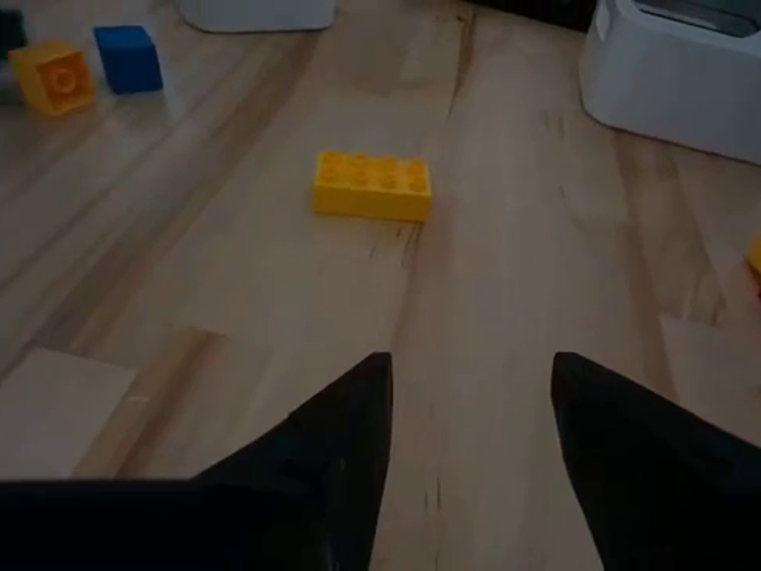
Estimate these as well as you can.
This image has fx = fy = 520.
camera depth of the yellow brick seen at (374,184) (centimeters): 28.0
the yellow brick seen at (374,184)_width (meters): 0.037
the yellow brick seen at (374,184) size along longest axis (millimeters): 64
